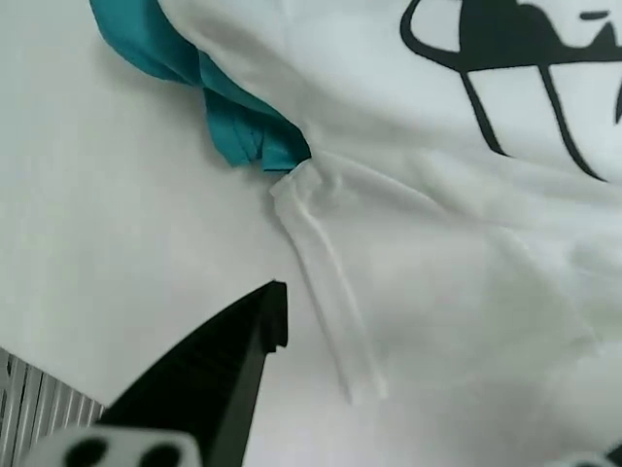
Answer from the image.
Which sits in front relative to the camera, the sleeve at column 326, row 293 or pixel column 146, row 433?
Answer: pixel column 146, row 433
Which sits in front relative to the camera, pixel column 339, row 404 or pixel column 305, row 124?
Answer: pixel column 305, row 124
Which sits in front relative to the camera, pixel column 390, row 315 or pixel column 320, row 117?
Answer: pixel column 320, row 117
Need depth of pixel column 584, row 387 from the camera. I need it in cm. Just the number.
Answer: 17.2
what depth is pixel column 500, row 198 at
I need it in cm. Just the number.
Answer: 17.1
